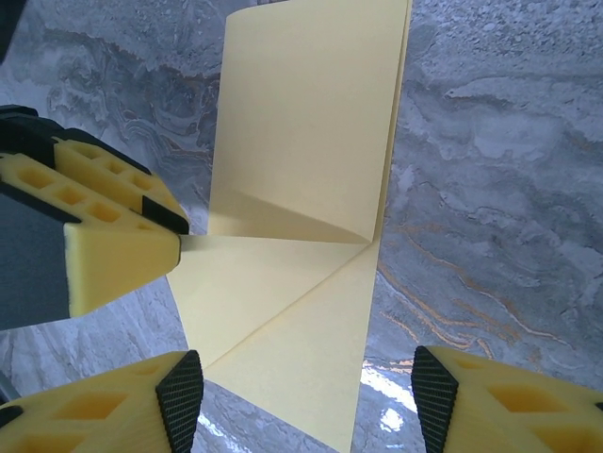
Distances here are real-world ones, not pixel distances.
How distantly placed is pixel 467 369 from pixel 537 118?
0.279 feet

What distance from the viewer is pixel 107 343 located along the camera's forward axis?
259 millimetres

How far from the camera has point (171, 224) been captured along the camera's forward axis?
0.503 feet

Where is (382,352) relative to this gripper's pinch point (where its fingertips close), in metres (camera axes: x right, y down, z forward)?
(0.030, 0.014, 0.051)

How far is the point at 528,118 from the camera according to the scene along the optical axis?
11.7cm

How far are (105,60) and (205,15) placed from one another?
10.6 cm

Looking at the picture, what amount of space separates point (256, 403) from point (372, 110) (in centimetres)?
14.6

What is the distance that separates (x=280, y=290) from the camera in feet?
0.566

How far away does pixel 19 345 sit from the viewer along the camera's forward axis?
1.142ft

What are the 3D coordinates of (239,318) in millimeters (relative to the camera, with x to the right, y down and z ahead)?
(-32, 46, 187)

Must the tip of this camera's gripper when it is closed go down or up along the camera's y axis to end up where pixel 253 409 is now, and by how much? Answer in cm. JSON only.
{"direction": "down", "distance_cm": 5.5}

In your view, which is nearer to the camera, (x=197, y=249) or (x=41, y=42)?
(x=197, y=249)

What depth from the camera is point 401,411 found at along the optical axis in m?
0.139

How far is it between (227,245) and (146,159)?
3.52 inches

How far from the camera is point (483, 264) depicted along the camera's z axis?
0.124 metres

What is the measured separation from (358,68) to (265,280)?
0.339ft

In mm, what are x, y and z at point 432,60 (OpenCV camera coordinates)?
(48, -61, 133)

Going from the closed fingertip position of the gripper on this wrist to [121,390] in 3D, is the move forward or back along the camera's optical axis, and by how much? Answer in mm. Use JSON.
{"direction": "back", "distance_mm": 22}

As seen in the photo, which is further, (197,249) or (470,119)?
(197,249)

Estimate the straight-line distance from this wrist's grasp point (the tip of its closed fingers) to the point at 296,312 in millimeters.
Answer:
74

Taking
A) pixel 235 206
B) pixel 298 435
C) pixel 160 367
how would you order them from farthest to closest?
pixel 235 206 > pixel 298 435 > pixel 160 367

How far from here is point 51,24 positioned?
1.023 ft

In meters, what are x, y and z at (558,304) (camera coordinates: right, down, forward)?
(0.079, 0.024, 0.112)

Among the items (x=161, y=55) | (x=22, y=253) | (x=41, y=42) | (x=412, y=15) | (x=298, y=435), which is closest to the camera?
(x=22, y=253)

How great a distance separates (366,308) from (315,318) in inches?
1.01

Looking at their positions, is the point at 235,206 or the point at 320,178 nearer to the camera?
the point at 320,178

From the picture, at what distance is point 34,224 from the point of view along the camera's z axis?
110 mm
